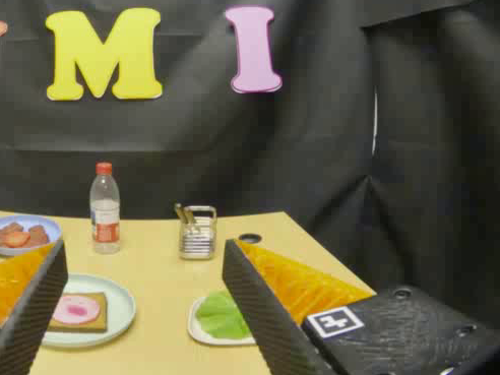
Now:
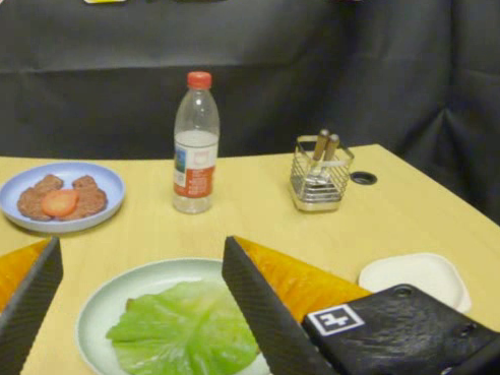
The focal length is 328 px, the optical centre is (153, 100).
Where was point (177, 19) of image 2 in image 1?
[118, 114]
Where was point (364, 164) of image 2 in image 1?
[253, 227]
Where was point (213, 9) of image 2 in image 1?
[146, 106]
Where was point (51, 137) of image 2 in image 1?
[21, 198]
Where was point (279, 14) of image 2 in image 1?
[200, 109]
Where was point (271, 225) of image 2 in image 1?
[162, 266]
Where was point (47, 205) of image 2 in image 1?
[8, 240]
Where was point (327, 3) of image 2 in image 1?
[243, 96]
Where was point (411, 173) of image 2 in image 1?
[302, 236]
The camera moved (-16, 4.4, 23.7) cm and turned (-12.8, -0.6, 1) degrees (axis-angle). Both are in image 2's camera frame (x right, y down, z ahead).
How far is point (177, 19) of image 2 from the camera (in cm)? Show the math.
In image 1: (118, 114)
Lens distortion: too large to triangulate
Depth: about 74.5 cm
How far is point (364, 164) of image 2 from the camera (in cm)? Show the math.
In image 1: (253, 227)
Lens distortion: too large to triangulate
Depth: about 58.3 cm
